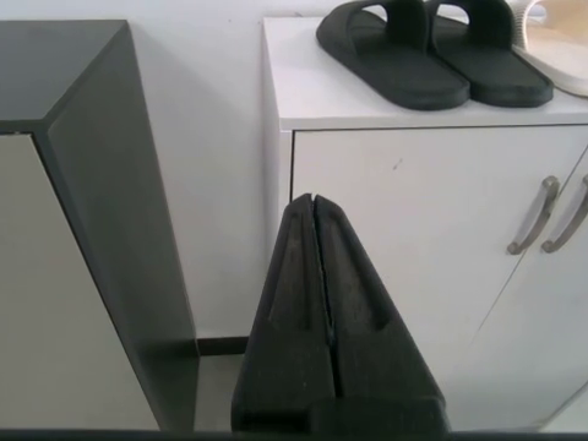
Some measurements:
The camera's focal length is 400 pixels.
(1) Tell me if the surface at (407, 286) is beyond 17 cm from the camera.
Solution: yes
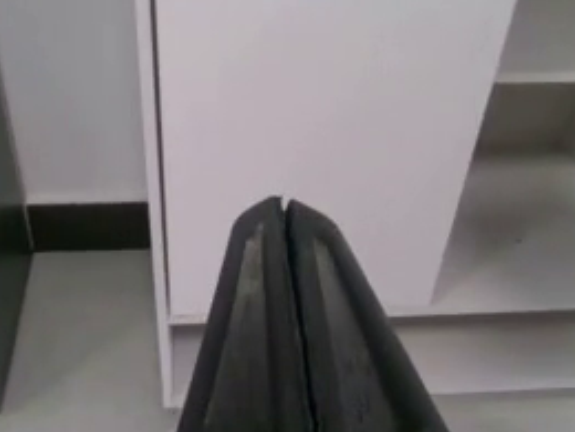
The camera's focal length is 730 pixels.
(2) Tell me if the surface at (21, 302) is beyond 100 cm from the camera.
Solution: no
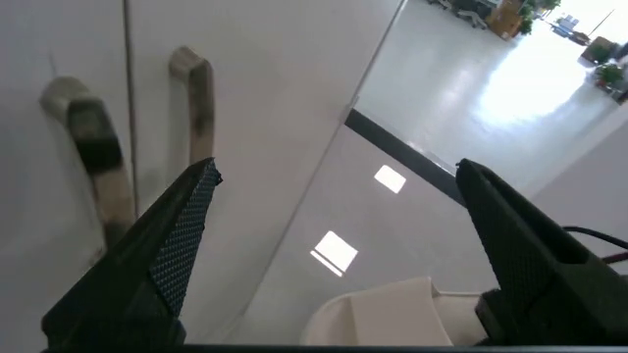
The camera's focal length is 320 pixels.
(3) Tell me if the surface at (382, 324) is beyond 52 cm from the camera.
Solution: no
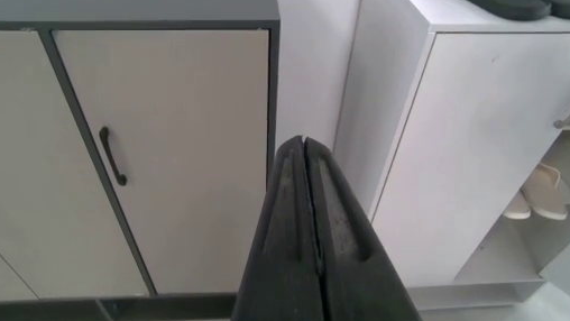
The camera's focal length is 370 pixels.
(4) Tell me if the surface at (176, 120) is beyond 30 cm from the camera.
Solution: yes
